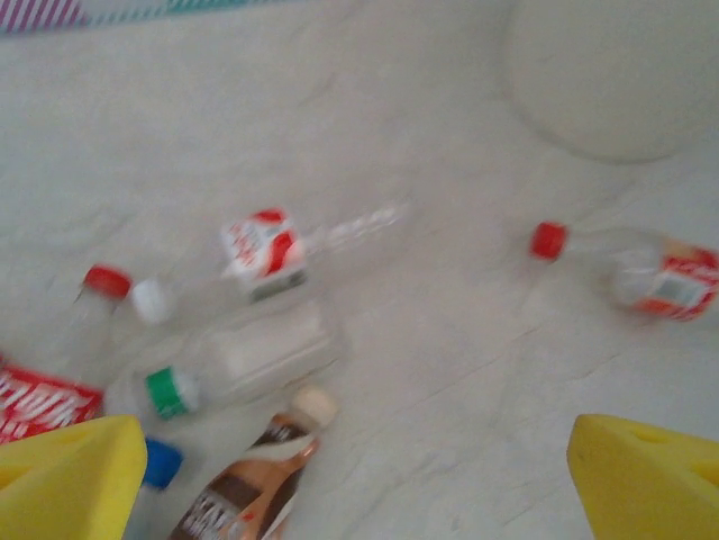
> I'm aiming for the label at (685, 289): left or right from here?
right
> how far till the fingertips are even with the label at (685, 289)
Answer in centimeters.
21.3 centimetres
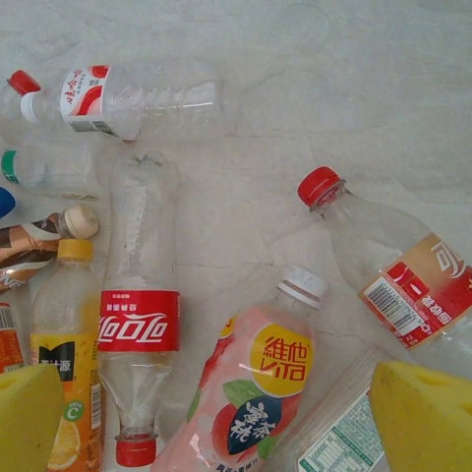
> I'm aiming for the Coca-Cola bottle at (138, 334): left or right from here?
left
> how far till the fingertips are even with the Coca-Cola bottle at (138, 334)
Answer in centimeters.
15.5 centimetres
